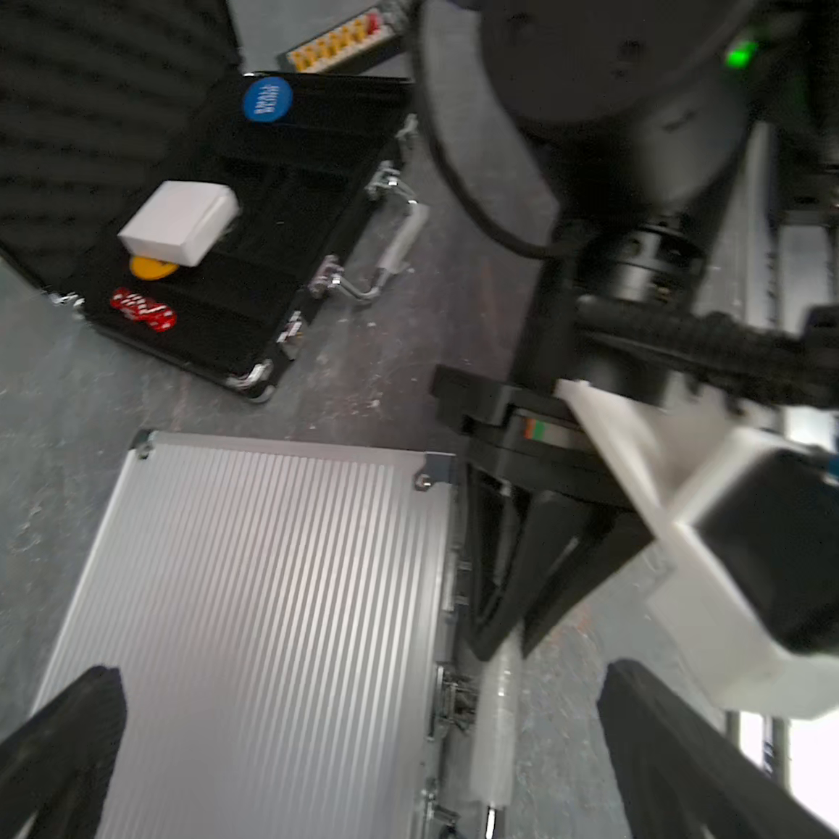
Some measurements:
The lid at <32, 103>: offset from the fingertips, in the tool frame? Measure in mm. Left: 231 millimetres / up: 120 millimetres / forward: 335 millimetres
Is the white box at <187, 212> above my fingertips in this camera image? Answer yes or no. Yes
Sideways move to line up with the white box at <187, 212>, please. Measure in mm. Left: 147 millimetres
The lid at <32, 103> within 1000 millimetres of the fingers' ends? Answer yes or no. Yes
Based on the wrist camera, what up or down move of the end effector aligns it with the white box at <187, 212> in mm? Up: 50 millimetres
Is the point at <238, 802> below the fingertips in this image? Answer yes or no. Yes
